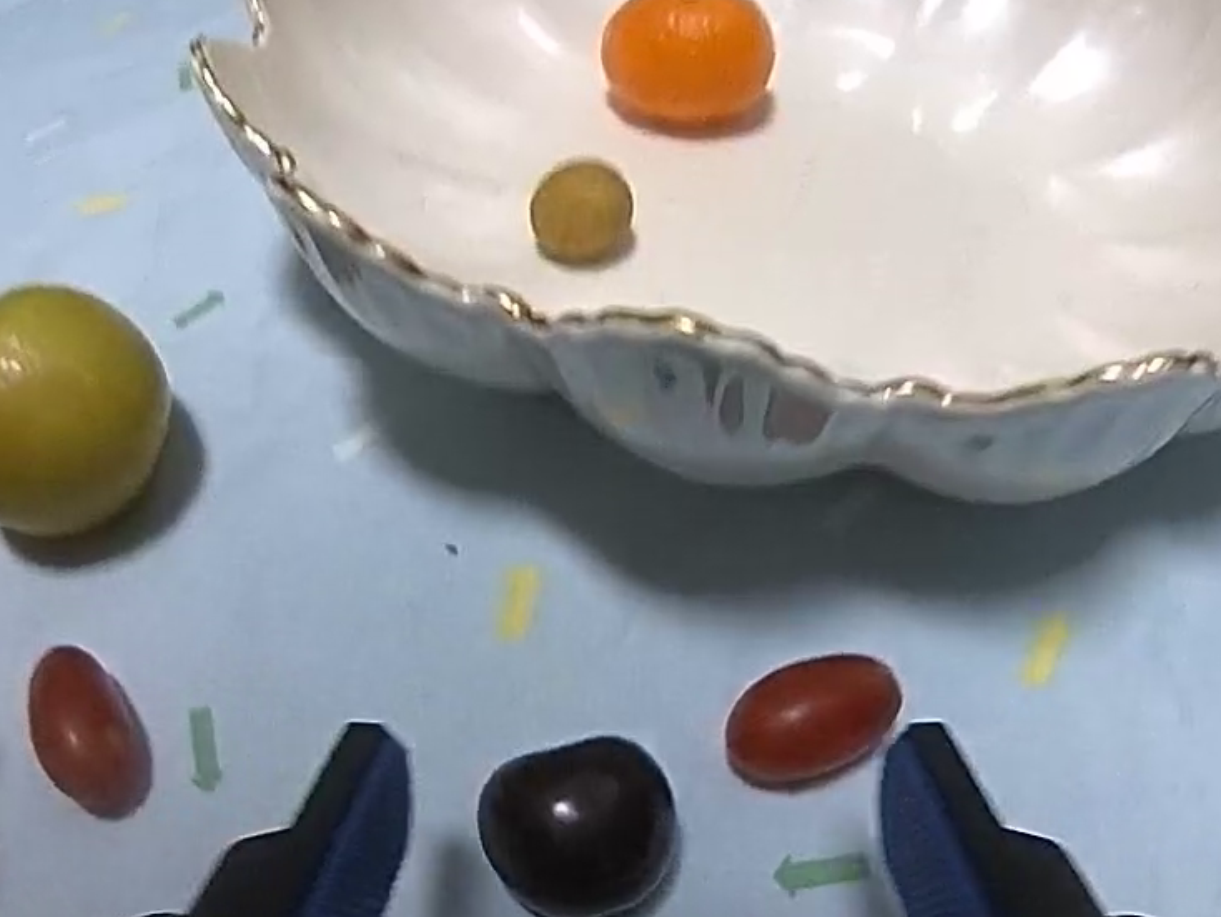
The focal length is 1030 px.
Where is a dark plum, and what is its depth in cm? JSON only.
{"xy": [576, 831], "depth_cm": 13.4}
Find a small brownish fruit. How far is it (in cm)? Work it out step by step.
Location: (581, 212)
Edge pixels: (581, 158), (581, 268)
Size in the image = 268 - 158 = 110 px
True size ≈ 2.4 cm
Distance = focal length · true size / size in the image = 1030 · 2.4 / 110 = 22.5 cm
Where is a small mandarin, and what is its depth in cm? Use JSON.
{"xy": [689, 54], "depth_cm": 24.8}
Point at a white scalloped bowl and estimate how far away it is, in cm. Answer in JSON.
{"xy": [797, 420], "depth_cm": 13.6}
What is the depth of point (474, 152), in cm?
25.3
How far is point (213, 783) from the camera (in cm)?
15.3
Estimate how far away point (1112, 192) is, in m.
0.255
